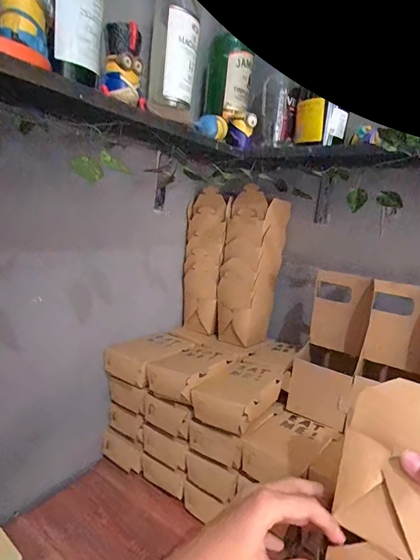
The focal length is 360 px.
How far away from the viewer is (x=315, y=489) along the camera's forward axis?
0.350 m

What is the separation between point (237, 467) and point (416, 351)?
1.056 ft

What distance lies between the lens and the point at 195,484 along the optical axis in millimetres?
554

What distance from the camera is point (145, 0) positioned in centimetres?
52.8

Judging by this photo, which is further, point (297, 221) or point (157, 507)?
point (297, 221)

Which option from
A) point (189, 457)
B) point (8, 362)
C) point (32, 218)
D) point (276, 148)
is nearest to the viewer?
point (32, 218)

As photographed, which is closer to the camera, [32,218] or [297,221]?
[32,218]

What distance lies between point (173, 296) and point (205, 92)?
407mm

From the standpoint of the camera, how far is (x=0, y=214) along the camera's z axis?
400 mm

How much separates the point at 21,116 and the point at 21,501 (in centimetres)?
54.0

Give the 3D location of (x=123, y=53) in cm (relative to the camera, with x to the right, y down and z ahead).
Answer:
(-9.6, -25.0, 39.9)

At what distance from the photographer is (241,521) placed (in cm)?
29.6

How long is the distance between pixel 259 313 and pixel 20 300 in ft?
1.384

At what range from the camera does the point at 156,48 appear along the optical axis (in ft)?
1.869

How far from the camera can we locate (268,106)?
63.1 centimetres

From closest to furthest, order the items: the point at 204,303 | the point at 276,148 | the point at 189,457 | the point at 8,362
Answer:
1. the point at 8,362
2. the point at 189,457
3. the point at 276,148
4. the point at 204,303

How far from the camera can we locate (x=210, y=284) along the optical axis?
0.728 m

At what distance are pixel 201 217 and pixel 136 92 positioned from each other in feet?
1.057

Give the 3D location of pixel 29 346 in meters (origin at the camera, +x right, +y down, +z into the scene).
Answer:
(-0.262, 0.097, 0.523)

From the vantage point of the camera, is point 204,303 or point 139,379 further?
point 204,303

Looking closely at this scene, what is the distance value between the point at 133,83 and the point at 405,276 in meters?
0.557

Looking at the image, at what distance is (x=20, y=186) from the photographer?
404 mm

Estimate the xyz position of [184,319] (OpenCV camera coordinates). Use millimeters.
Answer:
(-54, 85, 783)
